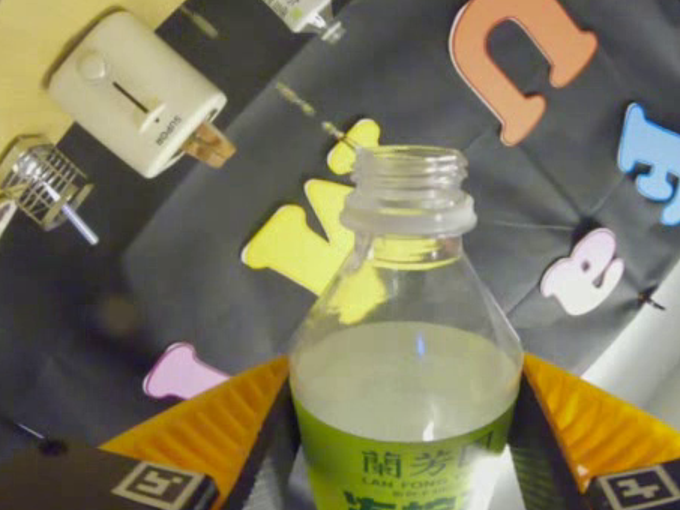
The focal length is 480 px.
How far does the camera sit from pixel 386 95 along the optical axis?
77.7 centimetres

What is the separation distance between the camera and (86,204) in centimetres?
74.7

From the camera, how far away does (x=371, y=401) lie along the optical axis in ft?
0.356

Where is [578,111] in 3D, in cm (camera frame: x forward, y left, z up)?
(87.4, -49.5, 32.8)

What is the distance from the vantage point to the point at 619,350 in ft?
4.145

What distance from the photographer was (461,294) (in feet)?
0.381

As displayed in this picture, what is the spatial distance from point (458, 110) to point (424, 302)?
79.4 cm

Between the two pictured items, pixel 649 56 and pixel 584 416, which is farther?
pixel 649 56

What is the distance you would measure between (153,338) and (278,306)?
10.24 inches

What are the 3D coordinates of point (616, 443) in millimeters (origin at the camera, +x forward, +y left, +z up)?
(89, -58, -53)

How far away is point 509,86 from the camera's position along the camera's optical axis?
0.816 metres

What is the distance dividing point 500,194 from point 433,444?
892 mm

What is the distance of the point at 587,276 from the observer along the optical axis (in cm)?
109.0

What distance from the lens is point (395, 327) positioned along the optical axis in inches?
4.42

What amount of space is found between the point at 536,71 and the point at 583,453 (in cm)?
91.5

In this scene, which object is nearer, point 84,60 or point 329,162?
point 84,60

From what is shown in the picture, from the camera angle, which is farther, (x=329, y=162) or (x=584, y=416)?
(x=329, y=162)

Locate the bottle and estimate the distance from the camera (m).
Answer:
(406, 389), 0.107 m

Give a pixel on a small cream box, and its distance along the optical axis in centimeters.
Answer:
(137, 93), 43.8 centimeters
